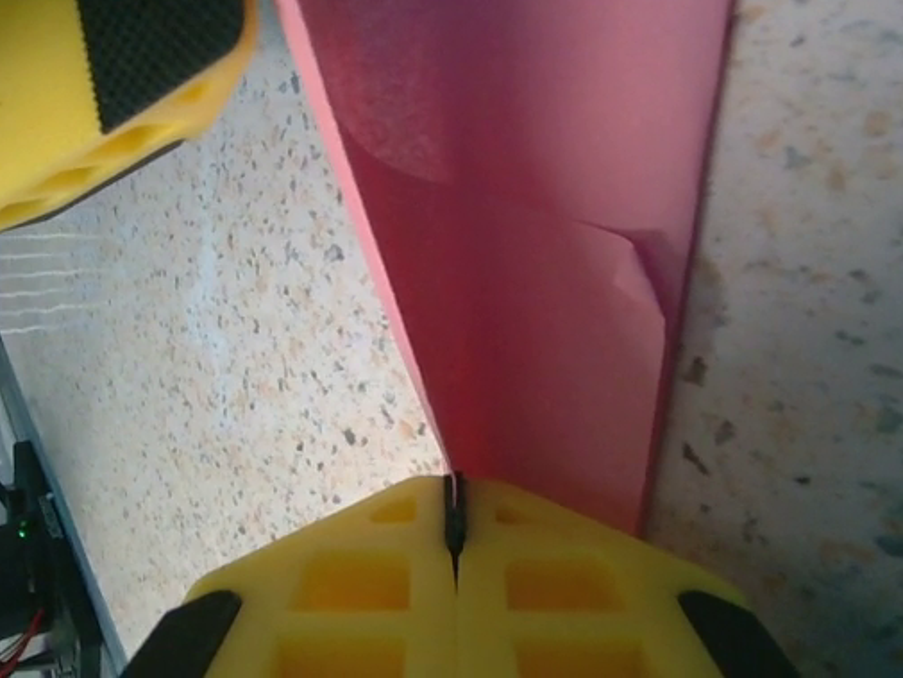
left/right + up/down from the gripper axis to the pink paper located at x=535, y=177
Go 10mm to the right and 42mm up.
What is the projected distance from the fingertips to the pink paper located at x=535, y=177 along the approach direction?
16mm from the fingertips.
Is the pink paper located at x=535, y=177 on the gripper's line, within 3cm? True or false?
false
